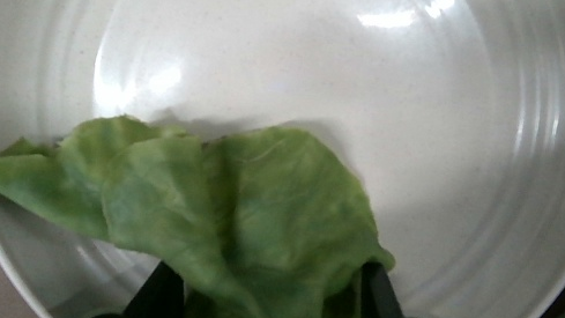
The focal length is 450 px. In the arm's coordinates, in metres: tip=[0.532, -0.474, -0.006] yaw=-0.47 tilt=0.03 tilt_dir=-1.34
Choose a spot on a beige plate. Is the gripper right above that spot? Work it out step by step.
Beige plate: at (388, 17)
Going straight down, the gripper lands at: (271, 294)
Offset right in the image ≈ 0.041 m
Offset up in the image ≈ 0.098 m
Image right, in the arm's axes = (cos(yaw), sin(yaw)) = (cos(-0.47), sin(-0.47)) = (0.892, -0.453)
Image up, in the arm's axes = (-sin(yaw), cos(yaw)) = (0.453, 0.892)
Move = offset right × image right + offset up × image up = 0.041 × (0.892, -0.453) + 0.098 × (0.453, 0.892) = (0.081, 0.069) m
New position = tip + move = (0.532, -0.474) + (0.081, 0.069) = (0.613, -0.405) m
Distance to move = √(0.081² + 0.069²) = 0.106 m
Lined up (within 0.02 m)? 0.106 ≥ 0.02, so no
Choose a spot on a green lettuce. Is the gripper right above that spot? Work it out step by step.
Green lettuce: at (238, 220)
Going straight down, the gripper lands at: (271, 294)
Offset right in the image ≈ -0.007 m
Offset up in the image ≈ 0.040 m
Image right, in the arm's axes = (cos(yaw), sin(yaw)) = (cos(-0.47), sin(-0.47)) = (0.892, -0.453)
Image up, in the arm's axes = (-sin(yaw), cos(yaw)) = (0.453, 0.892)
Move = offset right × image right + offset up × image up = -0.007 × (0.892, -0.453) + 0.040 × (0.453, 0.892) = (0.012, 0.039) m
New position = tip + move = (0.532, -0.474) + (0.012, 0.039) = (0.544, -0.435) m
Distance to move = √(0.012² + 0.039²) = 0.041 m
Lined up (within 0.02 m)? 0.041 ≥ 0.02, so no
